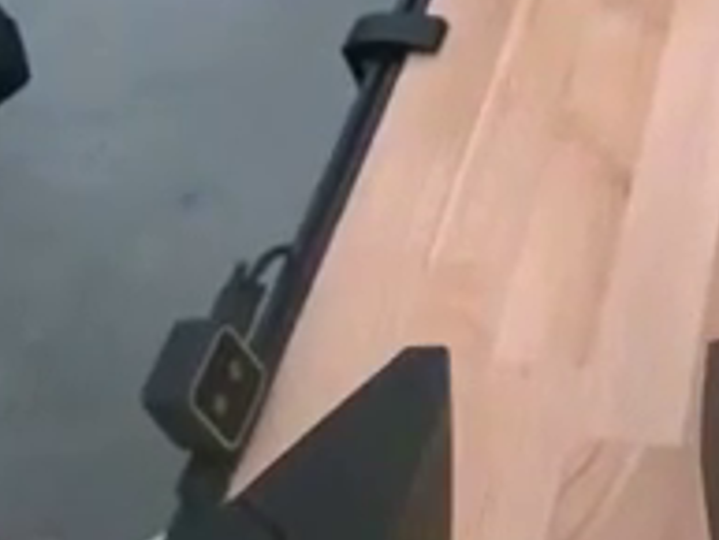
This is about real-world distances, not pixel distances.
Q1. How much distance lies between pixel x=385, y=299 and pixel x=42, y=202, point to point?
A1. Approx. 1563 mm.

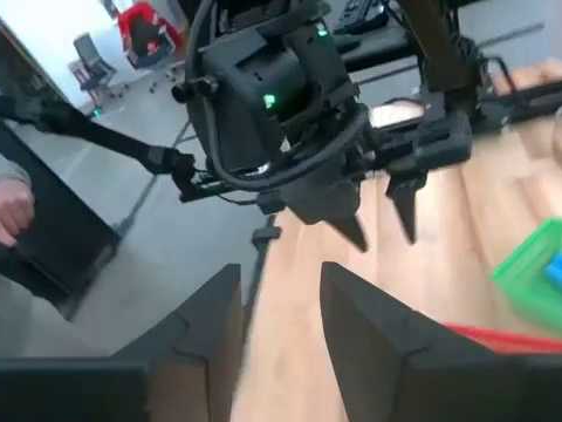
Q2. How much distance lies between pixel x=192, y=328 and pixel x=217, y=337, point to point?
A2. Approx. 5 mm.

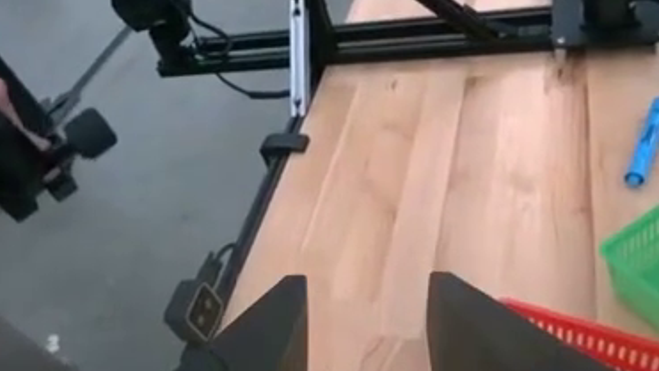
Q3. How much distance lies between pixel x=210, y=325 and pixel x=196, y=102, point to point?
A3. Approx. 1953 mm.

